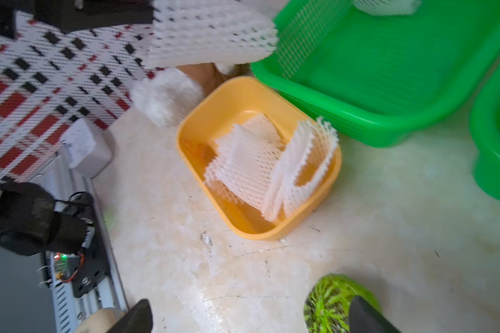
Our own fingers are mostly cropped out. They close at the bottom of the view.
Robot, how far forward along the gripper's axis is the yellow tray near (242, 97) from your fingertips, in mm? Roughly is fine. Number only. 354
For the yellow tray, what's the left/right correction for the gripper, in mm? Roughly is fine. left 9
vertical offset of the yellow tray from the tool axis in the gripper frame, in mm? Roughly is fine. up 47
